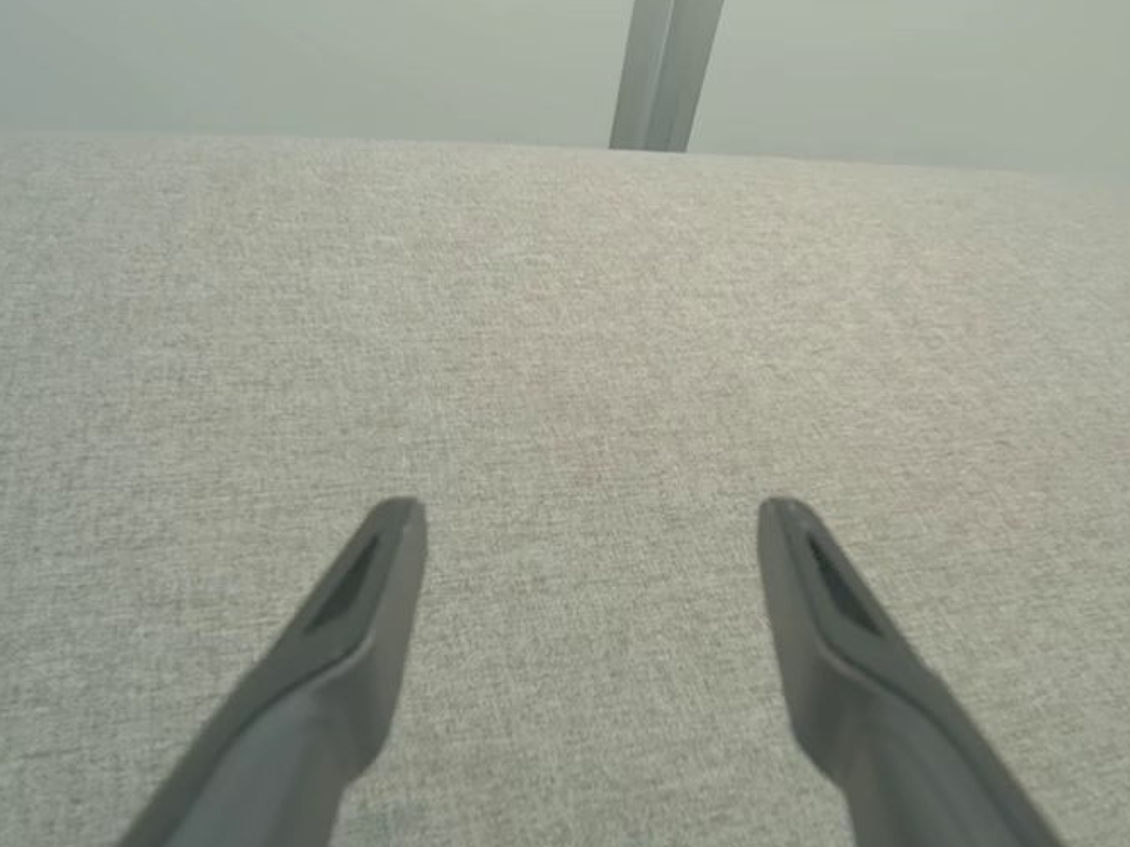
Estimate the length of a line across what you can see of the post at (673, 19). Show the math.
Actual size ≈ 7.0 cm
Opposite edges: (633, 12), (717, 28)
Size in pixels = √((717 − 633)² + (28 − 12)²) = 86 px
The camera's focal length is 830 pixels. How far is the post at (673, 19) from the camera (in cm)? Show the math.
Distance from the camera = focal length × actual size ÷ size in pixels = 830 × 7.0 ÷ 86 = 67.6 cm
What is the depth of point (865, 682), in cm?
7.6
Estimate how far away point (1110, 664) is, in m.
0.189
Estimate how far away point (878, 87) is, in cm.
72.9
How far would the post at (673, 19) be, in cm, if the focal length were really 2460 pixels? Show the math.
Distance from the camera = focal length × actual size ÷ size in pixels = 2460 × 7.0 ÷ 86 = 200.2 cm
